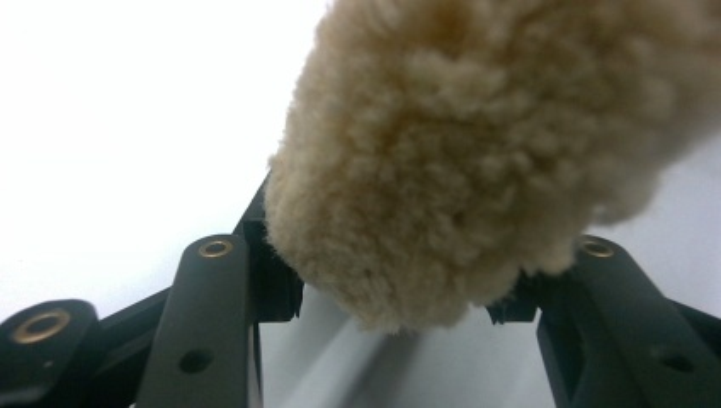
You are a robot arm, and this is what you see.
Estimate how far the fleece seen at (476, 153) lies from the spot at pixel (543, 31) in the physical scene. Report lengths in centimetres. Round it.
Answer: It's about 2 cm.
does the fleece seen at (476, 153) sit further than 3 cm away from the lens
(Y/N)
Answer: Y.
Report the depth value at the spot at pixel (543, 31). Report lengths in centimetres. Round it.
Answer: The camera is 5 cm from the spot at pixel (543, 31).
Need depth of the spot at pixel (48, 123) from the camera. Report lengths in centimetres. Round it.
Answer: It's about 16 cm away.
Depth to the spot at pixel (475, 276), please. Report lengths in centimetres. Round it.
Answer: 7 cm from the camera.
Now find how far the spot at pixel (449, 254) is from the spot at pixel (48, 123). Report lengths in centimetres. Round it.
Answer: Somewhere around 18 cm.
Camera distance of the spot at pixel (449, 272)? Report lengths in centimetres. Round it.
Answer: Around 7 cm.
distance the spot at pixel (475, 276) and the spot at pixel (109, 119)
Report lengths in centimetres. Round it.
Answer: Somewhere around 16 cm.
